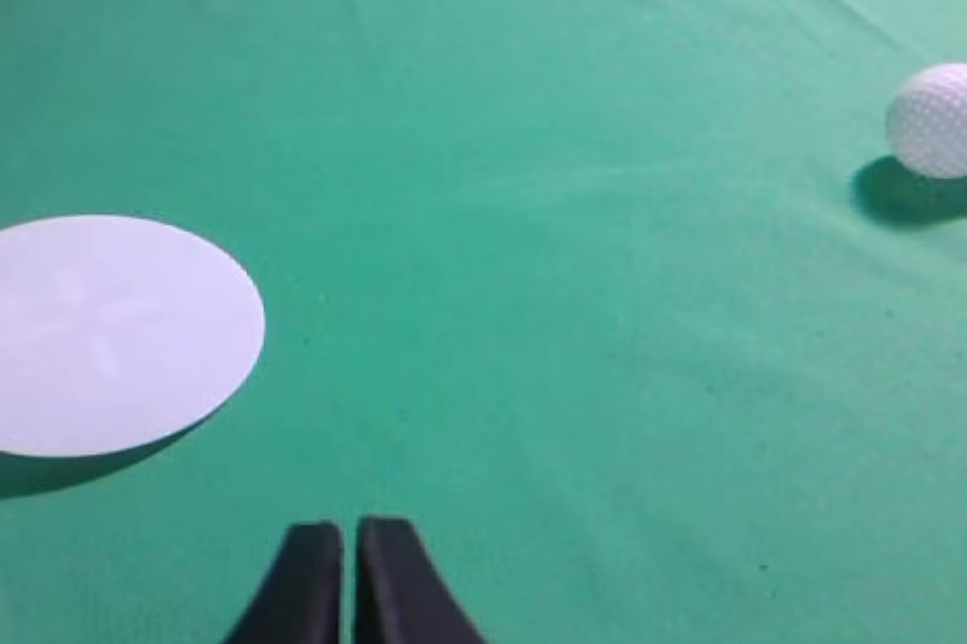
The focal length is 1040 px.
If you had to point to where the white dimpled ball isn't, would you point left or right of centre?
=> left
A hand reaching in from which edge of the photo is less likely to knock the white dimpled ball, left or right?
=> left
